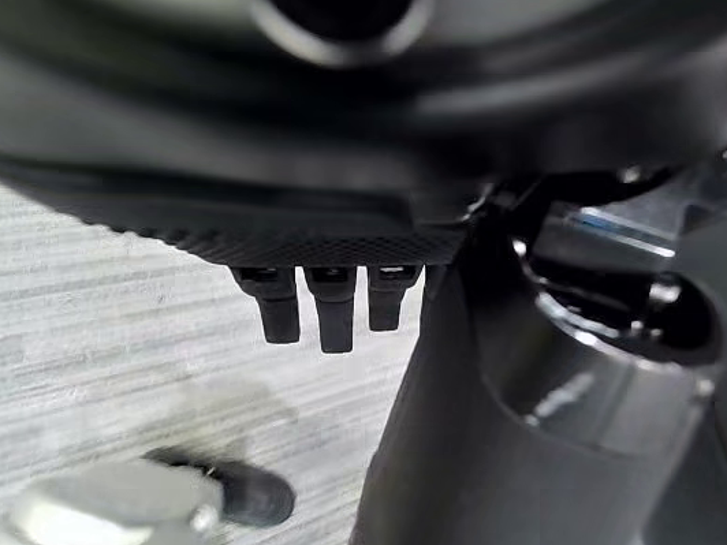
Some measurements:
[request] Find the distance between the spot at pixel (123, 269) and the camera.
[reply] 49.2 centimetres.
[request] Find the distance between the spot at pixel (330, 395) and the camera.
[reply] 54.4 centimetres.
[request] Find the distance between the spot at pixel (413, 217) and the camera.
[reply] 7.0 centimetres.
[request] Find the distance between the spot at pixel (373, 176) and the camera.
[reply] 5.8 centimetres.
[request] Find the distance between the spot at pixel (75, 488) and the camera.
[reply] 22.7 centimetres.
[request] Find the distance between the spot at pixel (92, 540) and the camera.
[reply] 18.5 centimetres.
